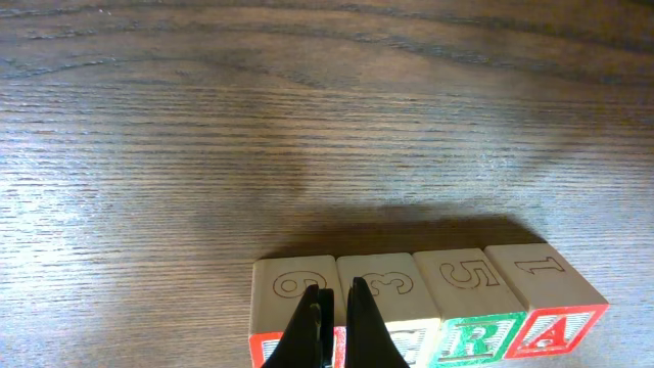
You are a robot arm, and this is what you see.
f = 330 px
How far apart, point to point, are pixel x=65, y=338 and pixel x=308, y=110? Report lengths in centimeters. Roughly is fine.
13 centimeters.

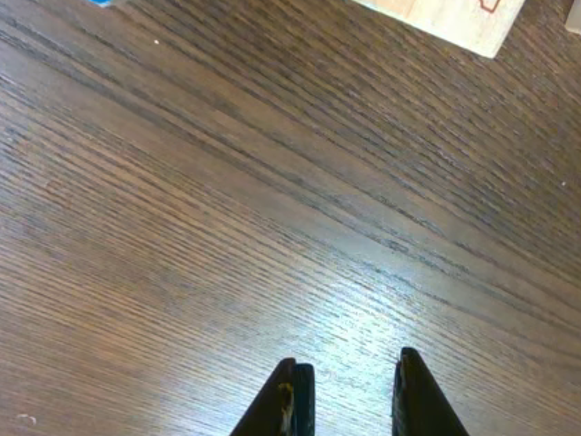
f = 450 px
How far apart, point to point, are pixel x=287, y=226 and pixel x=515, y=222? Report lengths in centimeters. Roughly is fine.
7 centimeters.

